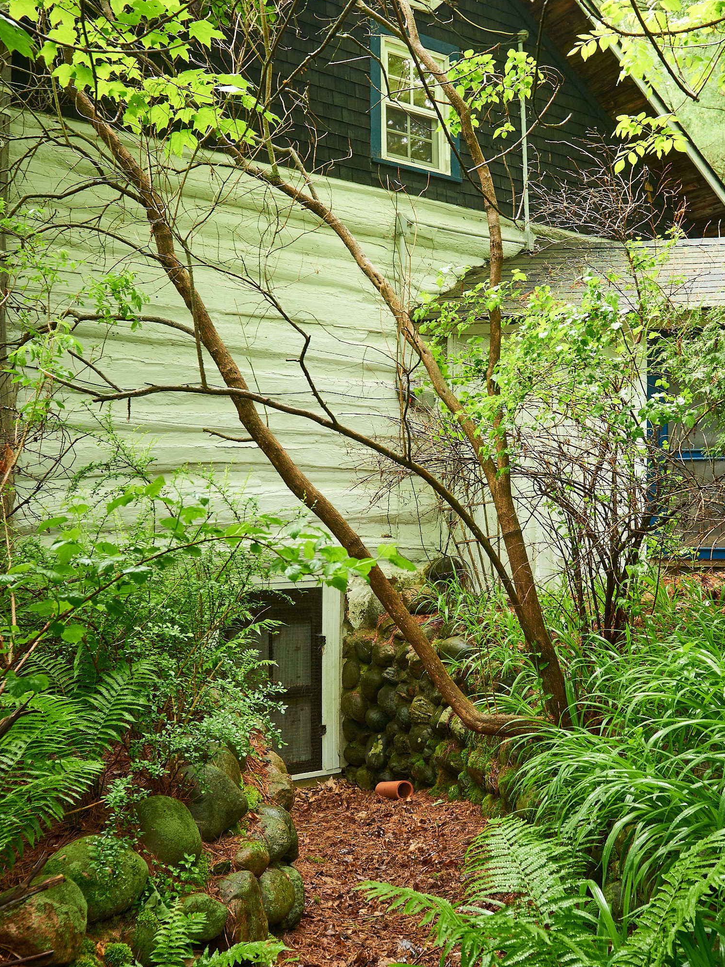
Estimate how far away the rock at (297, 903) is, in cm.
358.2
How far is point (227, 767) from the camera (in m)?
3.820
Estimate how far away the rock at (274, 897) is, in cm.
344.5
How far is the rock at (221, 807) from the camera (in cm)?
349.4
